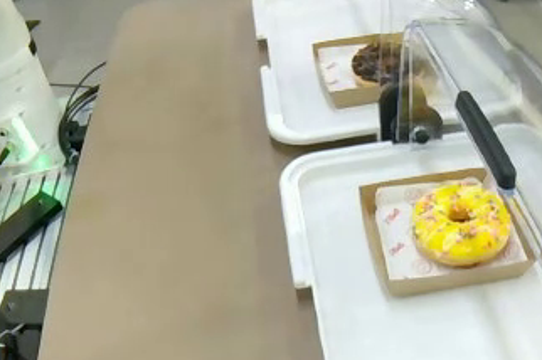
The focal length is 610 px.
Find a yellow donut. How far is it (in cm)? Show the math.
Location: (460, 219)
Edges: (413, 225), (510, 225)
Span in pixels = 510 - 413 = 97 px
Physical span: about 9.1 cm
Distance = focal length * physical span / span in pixels = 610 * 9.1 / 97 = 57.2 cm
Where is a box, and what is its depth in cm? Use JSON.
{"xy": [490, 273], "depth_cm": 53.1}
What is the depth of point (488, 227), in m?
0.54
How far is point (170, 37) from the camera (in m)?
0.94
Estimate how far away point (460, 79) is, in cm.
44.6
